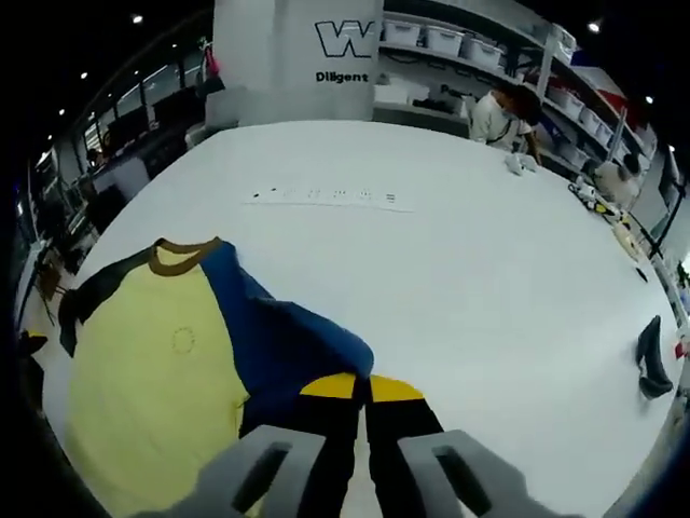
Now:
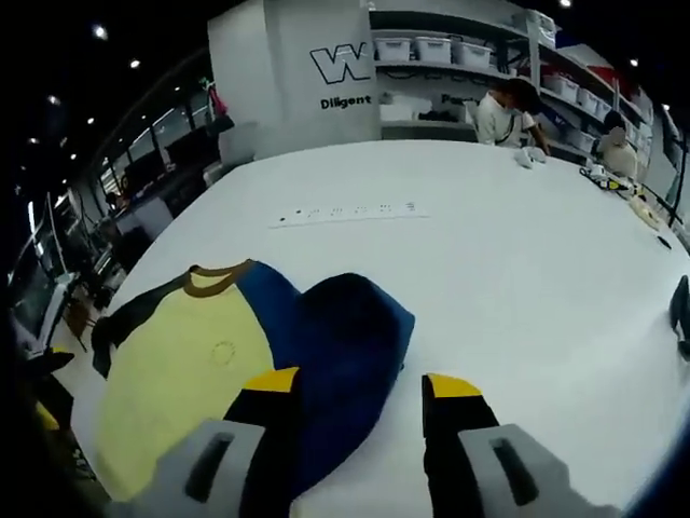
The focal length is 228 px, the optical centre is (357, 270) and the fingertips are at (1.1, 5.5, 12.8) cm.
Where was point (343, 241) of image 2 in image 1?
[317, 226]
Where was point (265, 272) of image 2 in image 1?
[231, 255]
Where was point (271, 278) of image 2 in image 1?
[235, 263]
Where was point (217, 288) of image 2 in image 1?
[182, 268]
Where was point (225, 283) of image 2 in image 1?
[191, 262]
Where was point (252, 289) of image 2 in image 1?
[216, 273]
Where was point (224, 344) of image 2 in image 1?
[184, 331]
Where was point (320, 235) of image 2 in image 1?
[294, 217]
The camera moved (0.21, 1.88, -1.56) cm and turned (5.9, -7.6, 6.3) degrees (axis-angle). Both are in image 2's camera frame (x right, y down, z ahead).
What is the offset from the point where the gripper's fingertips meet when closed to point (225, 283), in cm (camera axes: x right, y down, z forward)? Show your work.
In image 1: (191, 262)
Lens distortion: large, but it has little effect on this depth
Corrected for the turn = (191, 262) rotated by (-5.9, 7.6, -6.3) degrees = (234, 301)
Disparity in y = 301 - 283 = 18 px
Pixels from centre = 301 - 270 = 31 px
Depth = (focal length · move down - pixels from centre · move ahead) / disparity = (228 · 1.88 - 31 · (-1.56)) / 18 = (428.64 - (-48.36)) / 18 = 477 / 18 = 26.5 cm
Right of the camera ≈ -17.5 cm
Down from the camera ≈ 1.7 cm
Offset = (right, down, depth) - fingertips = (-17.5, 1.7, 26.5) - (1.1, 5.5, 12.8) = (-18.6, -3.8, 13.7) cm
If I closed now, would that point be between the fingertips? no
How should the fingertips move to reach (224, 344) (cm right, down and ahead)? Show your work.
In image 1: (184, 331)
Lens distortion: too large to triangulate
Depth ≈ 20.6 cm
Right of the camera ≈ -14.4 cm
Down from the camera ≈ 8.1 cm
Offset = (right, down, depth) - fingertips = (-14.4, 8.1, 20.6) - (1.1, 5.5, 12.8) = (-15.5, 2.6, 7.8) cm
If I closed now, would that point be between the fingertips? no
